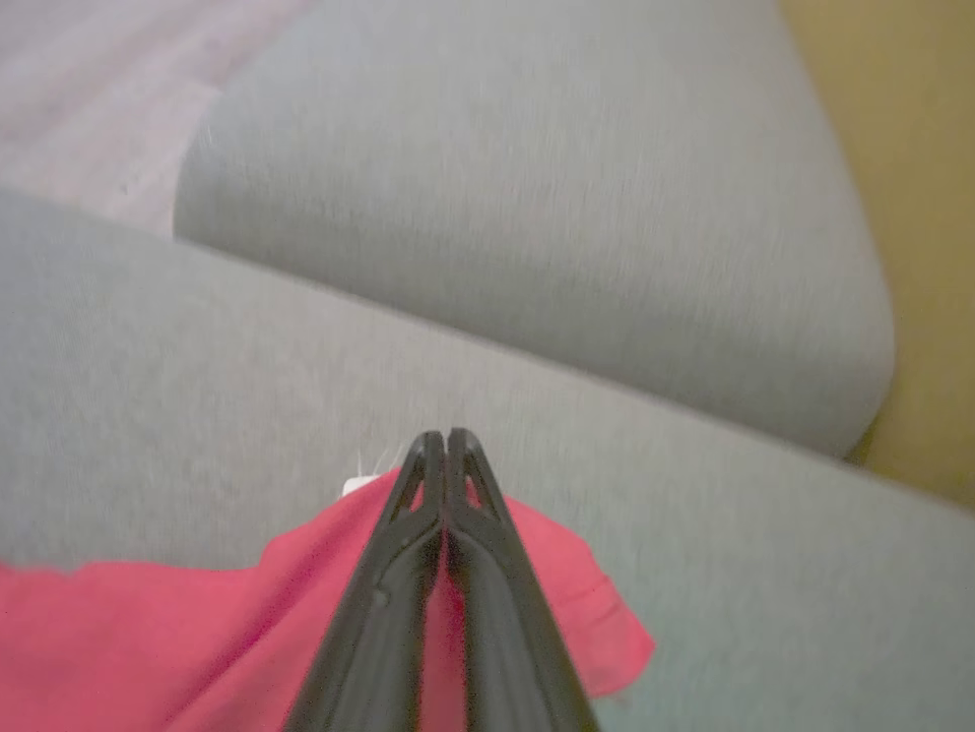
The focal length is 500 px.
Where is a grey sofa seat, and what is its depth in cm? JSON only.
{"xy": [543, 169], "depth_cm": 35.2}
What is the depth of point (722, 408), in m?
0.34
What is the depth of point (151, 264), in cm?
23.8
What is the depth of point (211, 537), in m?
0.16
